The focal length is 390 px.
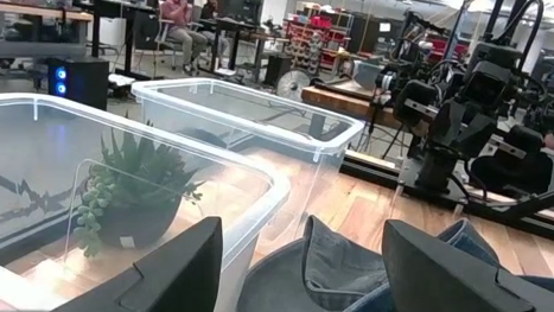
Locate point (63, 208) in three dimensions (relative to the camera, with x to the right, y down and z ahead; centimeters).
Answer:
(-20.8, 5.1, 36.8)

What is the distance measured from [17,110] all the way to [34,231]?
120mm

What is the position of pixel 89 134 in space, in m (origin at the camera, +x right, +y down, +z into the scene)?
(-0.162, -0.018, 0.330)

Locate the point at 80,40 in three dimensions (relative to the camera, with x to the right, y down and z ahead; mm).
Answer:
(-1951, -1137, 3817)

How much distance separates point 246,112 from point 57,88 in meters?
3.534

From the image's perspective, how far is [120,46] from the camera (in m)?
4.454

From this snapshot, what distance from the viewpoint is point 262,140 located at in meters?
0.390

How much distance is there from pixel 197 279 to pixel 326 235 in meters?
0.363

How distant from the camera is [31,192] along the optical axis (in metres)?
0.345

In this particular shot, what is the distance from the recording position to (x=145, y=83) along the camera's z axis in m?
0.451

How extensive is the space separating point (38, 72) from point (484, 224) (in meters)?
4.032

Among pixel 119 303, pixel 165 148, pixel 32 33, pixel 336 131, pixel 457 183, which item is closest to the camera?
pixel 119 303

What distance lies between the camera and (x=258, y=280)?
14.26 inches

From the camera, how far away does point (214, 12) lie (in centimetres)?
455.8

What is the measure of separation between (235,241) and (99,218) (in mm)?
217

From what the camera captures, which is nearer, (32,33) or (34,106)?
(34,106)

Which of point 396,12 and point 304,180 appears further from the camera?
point 396,12

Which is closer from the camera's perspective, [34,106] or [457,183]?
[34,106]

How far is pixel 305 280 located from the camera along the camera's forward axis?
37.0cm

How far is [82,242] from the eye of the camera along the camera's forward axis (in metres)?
0.374

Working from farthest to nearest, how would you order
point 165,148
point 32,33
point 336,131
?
point 32,33, point 336,131, point 165,148

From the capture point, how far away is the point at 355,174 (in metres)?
0.786

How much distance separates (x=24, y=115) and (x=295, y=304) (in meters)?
0.288
